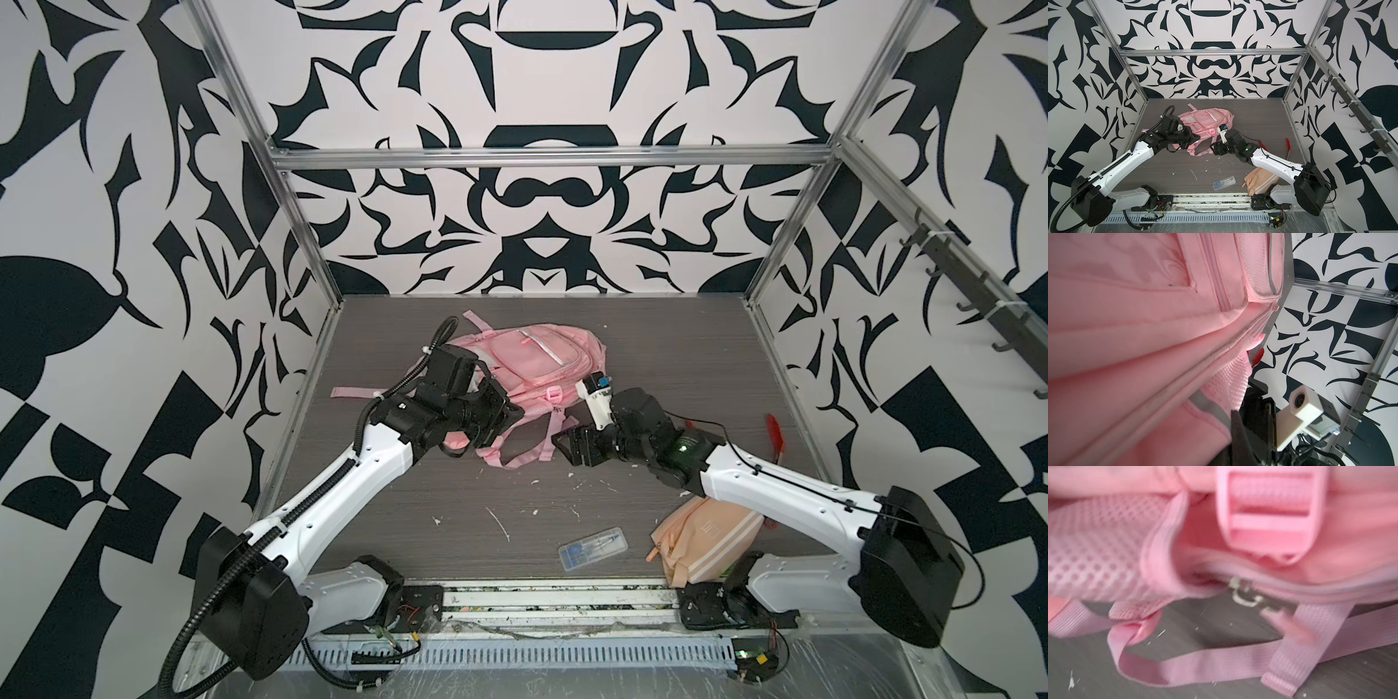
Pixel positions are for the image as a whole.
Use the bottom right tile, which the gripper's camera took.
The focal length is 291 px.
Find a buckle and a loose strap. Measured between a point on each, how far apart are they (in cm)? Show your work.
Buckle: at (1272, 502), depth ≈ 9.7 cm
Loose strap: at (1202, 661), depth ≈ 26.6 cm
Difference across the image ≈ 10.2 cm
Depth difference = 26.6 - 9.7 = 16.9 cm
Total distance = √(difference across the image² + depth difference²) = √(10.2² + 16.9²) = 19.7 cm
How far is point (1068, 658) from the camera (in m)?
0.349
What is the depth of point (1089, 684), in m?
0.321
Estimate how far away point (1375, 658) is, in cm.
21.0
